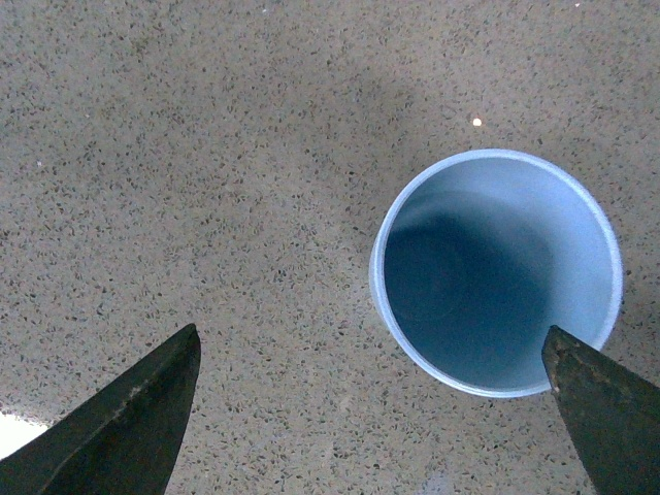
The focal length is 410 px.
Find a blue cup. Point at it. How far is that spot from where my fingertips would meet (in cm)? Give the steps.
Where the fingertips would meet: pixel (365, 340), depth ≈ 10.2 cm
Blue cup: pixel (496, 250), depth ≈ 19.5 cm
Forward = object depth - fingertip depth = 19.5 - 10.2 = 9.3 cm
Right of the fingertips ≈ 7.0 cm
Down from the fingertips ≈ -2.3 cm
Total distance = sqrt(forward^2 + right^2 + down^2) = sqrt(9.3^2 + 7.0^2 + (-2.3)^2) = 11.9 cm
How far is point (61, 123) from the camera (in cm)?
23.5
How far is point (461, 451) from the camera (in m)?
0.220
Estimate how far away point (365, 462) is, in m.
0.219
